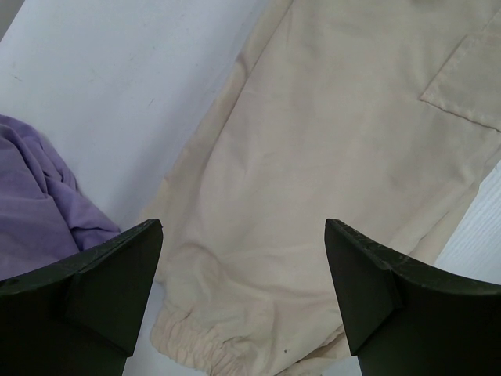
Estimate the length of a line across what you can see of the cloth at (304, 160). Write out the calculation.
Actual span ≈ 25.8 cm
Endpoints: (214, 105), (443, 245)
Span in the image = √((443 − 214)² + (245 − 105)²) = 268 px
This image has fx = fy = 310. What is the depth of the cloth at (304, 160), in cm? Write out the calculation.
Distance = focal length × actual span ÷ span in the image = 310 × 25.8 ÷ 268 = 29.8 cm
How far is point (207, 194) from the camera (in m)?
0.287
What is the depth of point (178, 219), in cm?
35.3
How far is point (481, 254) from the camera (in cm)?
26.9
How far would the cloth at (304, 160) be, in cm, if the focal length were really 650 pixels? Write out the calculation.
Distance = focal length × actual span ÷ span in the image = 650 × 25.8 ÷ 268 = 62.6 cm
